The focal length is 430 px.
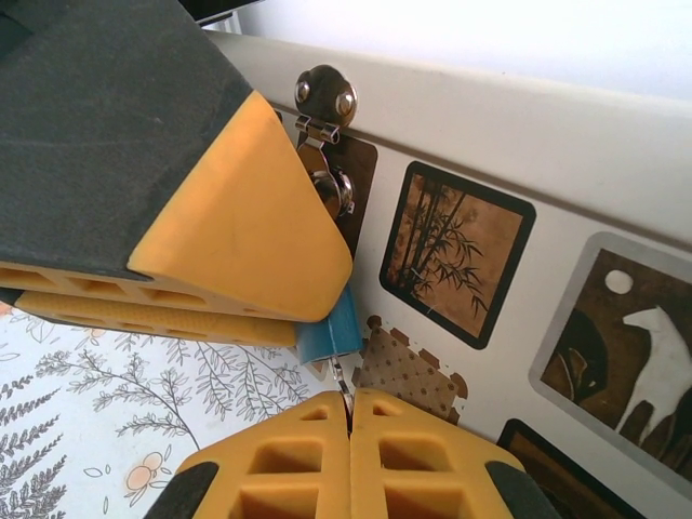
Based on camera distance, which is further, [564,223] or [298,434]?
[298,434]

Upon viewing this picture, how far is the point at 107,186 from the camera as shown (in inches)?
2.37

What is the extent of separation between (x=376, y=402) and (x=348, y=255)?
0.100ft

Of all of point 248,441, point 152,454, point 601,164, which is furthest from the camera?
point 152,454

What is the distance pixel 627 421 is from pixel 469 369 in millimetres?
24

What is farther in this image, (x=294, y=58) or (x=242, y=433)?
(x=294, y=58)

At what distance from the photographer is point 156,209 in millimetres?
61

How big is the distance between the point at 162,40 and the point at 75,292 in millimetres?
45

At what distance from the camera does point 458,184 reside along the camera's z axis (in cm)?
7.1

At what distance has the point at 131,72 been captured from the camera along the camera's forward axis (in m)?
0.07

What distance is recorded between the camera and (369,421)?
7.7cm

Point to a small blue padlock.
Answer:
[330, 333]

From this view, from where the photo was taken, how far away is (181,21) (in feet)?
0.23

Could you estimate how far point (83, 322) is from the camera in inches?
4.08

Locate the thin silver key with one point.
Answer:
(343,386)

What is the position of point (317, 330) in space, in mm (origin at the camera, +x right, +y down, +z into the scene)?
(-7, 16, 94)

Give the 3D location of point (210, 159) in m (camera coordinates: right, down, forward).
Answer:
(-0.021, -0.015, 0.065)

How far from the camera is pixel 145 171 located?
0.06 m

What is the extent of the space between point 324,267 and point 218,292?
24 millimetres
